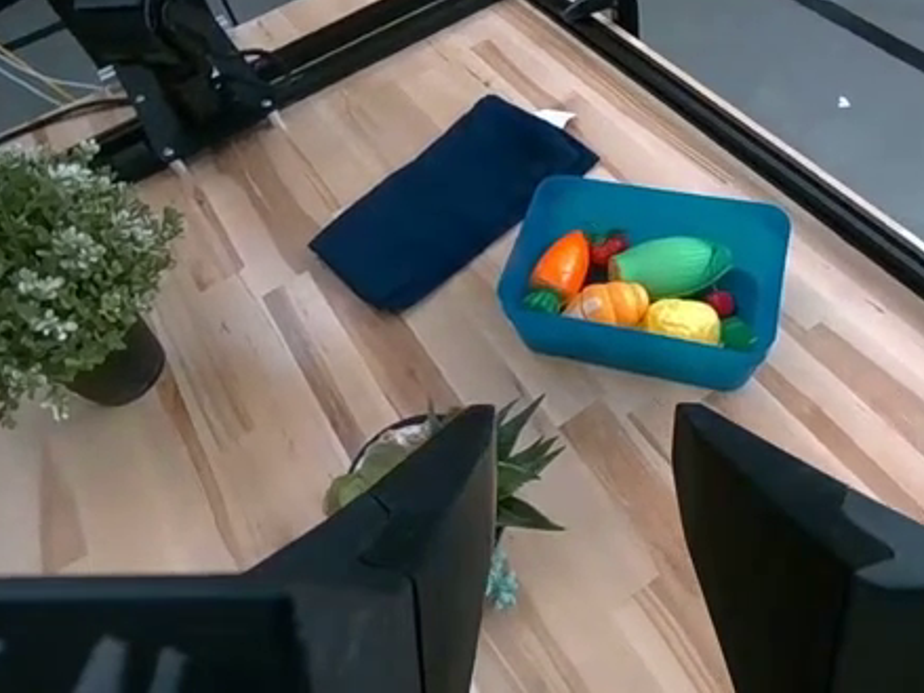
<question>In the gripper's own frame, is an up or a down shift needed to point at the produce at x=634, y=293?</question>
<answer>Down.</answer>
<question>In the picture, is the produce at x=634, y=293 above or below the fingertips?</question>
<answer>Above.</answer>
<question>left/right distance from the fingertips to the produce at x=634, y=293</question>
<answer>Right: 6.1 cm.</answer>
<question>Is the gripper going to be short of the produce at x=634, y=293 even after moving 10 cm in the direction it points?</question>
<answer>Yep.</answer>
